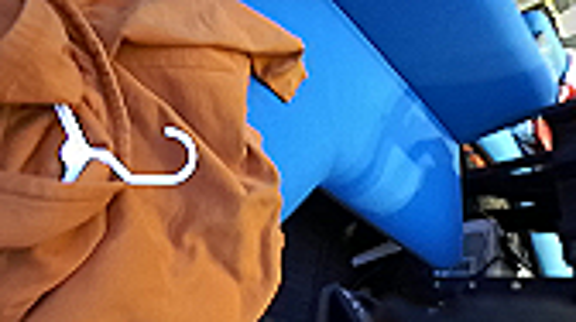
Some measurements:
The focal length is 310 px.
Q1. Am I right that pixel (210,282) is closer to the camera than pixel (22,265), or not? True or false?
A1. False.

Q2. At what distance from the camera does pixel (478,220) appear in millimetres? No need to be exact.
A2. 1212 mm.

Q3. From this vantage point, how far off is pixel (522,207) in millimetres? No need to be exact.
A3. 1215 mm.

